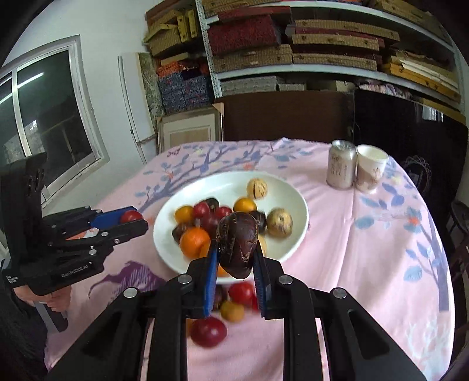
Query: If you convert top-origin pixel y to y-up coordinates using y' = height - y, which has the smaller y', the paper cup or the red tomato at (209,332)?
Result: The red tomato
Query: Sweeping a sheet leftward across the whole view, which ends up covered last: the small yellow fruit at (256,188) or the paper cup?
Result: The small yellow fruit
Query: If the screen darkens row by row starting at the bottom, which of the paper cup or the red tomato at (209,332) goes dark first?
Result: The red tomato
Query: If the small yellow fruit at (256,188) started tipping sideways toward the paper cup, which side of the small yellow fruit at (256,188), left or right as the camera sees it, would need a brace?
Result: Right
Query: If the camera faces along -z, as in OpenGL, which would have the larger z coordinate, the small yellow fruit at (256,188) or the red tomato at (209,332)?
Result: The red tomato
